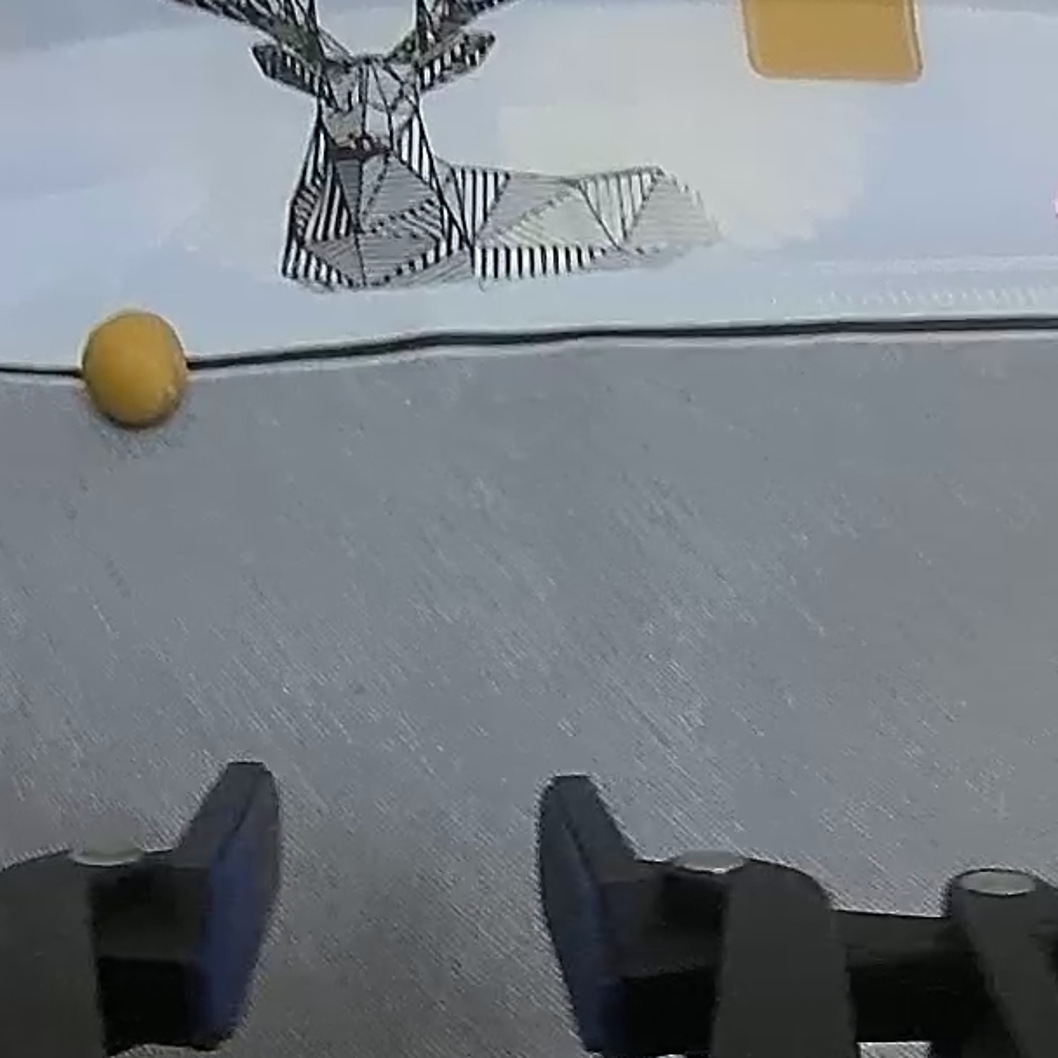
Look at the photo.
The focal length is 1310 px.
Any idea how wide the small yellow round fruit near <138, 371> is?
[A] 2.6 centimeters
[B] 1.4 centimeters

A

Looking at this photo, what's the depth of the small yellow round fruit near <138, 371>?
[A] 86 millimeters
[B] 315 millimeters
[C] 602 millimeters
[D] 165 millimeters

B

